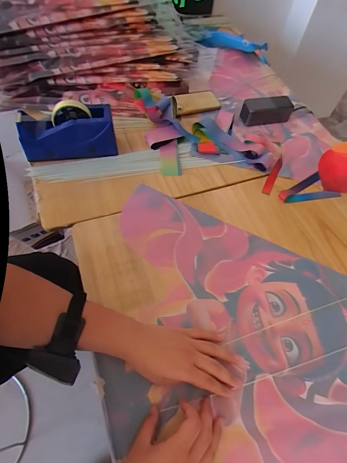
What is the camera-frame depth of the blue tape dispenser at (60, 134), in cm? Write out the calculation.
Edges: (18, 138), (114, 129)
Real size parallel to the image plane ≈ 21.8 cm
Apparent size = √((114 − 18)² + (138 − 129)²) = 96 px
Focal length ≈ 280 px
Depth = focal length × real size ÷ apparent size = 280 × 21.8 ÷ 96 = 63.6 cm
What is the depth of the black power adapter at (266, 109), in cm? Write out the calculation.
Edges: (239, 114), (294, 108)
Real size parallel to the image plane ≈ 15.4 cm
Apparent size = √((294 − 239)² + (114 − 108)²) = 55 px
Depth = focal length × real size ÷ apparent size = 280 × 15.4 ÷ 55 = 78.4 cm
